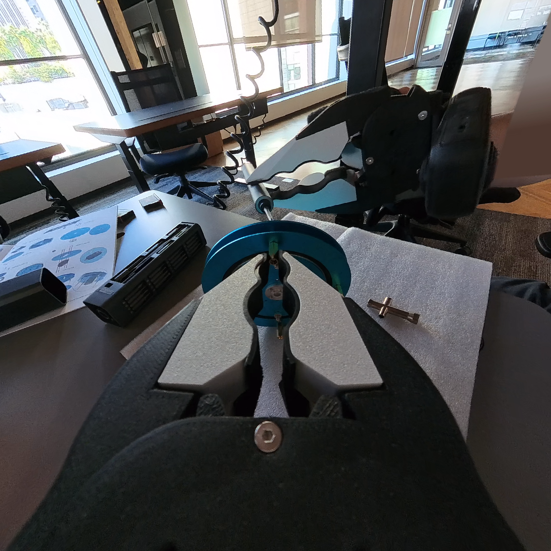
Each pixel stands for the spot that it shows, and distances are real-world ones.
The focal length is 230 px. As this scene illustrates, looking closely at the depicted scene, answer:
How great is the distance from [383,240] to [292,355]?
0.954 feet

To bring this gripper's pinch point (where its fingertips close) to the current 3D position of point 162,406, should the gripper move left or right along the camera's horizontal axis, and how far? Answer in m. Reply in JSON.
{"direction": "left", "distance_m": 0.028}

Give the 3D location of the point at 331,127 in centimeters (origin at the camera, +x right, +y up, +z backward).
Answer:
(4.4, 11.7, -18.3)

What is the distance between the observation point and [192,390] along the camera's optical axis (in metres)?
0.064

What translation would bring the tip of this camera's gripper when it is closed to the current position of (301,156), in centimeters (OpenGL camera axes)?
(2.3, 8.9, -4.8)

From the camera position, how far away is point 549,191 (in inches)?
63.44

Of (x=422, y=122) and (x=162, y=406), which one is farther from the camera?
(x=422, y=122)

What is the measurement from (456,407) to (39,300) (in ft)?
1.446

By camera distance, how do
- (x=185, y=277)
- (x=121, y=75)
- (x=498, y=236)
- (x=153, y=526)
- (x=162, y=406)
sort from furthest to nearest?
(x=121, y=75) → (x=498, y=236) → (x=185, y=277) → (x=162, y=406) → (x=153, y=526)

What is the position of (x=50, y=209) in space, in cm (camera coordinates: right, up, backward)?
(-242.7, 70.8, -249.5)

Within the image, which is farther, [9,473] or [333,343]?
[9,473]

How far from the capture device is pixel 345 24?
0.800m

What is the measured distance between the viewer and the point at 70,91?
2453 millimetres

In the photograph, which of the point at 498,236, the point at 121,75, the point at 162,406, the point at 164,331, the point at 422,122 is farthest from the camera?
the point at 121,75

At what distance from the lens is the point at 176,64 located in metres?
2.878

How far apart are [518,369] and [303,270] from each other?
20.3 cm

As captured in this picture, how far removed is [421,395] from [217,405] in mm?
53

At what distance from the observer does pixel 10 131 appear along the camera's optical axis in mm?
2237

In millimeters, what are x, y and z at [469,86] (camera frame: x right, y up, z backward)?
(2295, 2238, -2737)

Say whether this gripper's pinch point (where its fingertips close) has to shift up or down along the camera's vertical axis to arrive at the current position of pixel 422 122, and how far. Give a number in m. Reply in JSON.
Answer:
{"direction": "up", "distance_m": 0.097}

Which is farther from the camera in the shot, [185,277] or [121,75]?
[121,75]

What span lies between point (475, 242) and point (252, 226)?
166.1cm

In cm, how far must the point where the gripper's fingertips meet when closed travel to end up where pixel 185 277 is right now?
20.9

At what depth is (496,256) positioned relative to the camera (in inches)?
48.41

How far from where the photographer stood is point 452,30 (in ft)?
3.413

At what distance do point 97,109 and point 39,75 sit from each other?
483 millimetres

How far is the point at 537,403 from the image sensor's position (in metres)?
0.163
